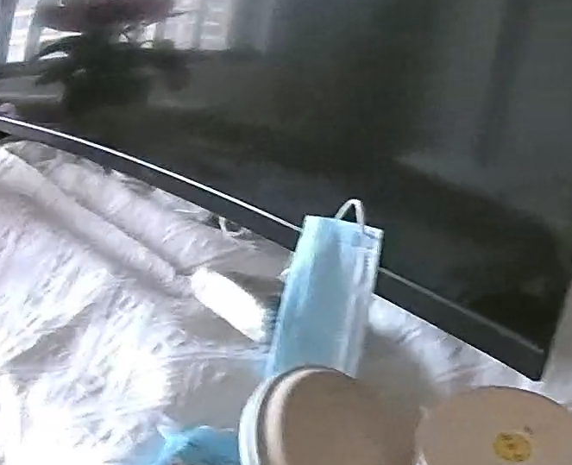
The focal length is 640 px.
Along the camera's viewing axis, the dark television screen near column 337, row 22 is 34.1 cm out.
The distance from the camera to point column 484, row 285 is 30.4 cm.
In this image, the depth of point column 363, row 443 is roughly 27.8 cm.
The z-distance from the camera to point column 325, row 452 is 27.2 cm.
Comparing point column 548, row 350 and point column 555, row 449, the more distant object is point column 548, row 350.
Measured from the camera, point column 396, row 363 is 39.9 cm away.
